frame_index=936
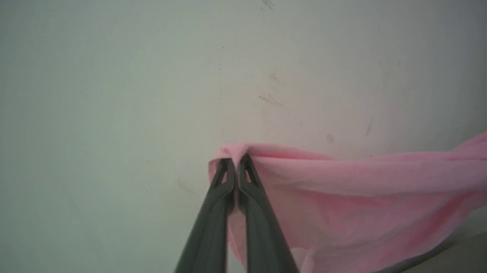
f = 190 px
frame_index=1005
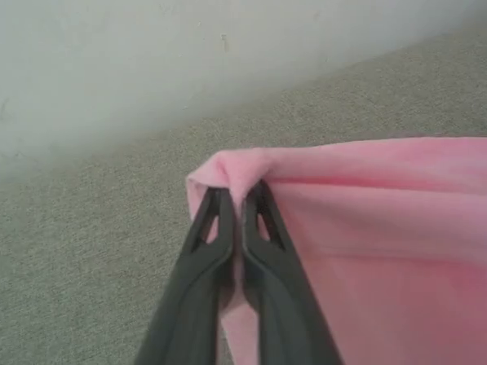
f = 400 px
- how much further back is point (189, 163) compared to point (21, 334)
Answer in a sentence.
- The range offset of point (189, 163) beyond point (21, 334) is 6.0 cm.
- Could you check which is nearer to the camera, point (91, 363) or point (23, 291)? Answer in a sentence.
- Weighing point (91, 363) against point (23, 291) for camera distance, the nearer is point (91, 363).
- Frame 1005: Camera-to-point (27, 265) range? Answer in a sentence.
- Point (27, 265) appears at a camera distance of 26.8 cm.
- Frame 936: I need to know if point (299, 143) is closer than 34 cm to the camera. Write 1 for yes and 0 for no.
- 1
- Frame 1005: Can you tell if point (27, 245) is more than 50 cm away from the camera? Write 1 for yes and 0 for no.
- 0
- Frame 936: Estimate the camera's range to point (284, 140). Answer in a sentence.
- From where the picture was taken, point (284, 140) is about 22.7 cm away.
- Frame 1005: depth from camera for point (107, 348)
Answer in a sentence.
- The z-distance from the camera to point (107, 348) is 21.9 cm.
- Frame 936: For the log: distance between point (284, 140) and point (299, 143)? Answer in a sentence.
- Measured in 3D, the distance from point (284, 140) to point (299, 143) is 1.9 cm.
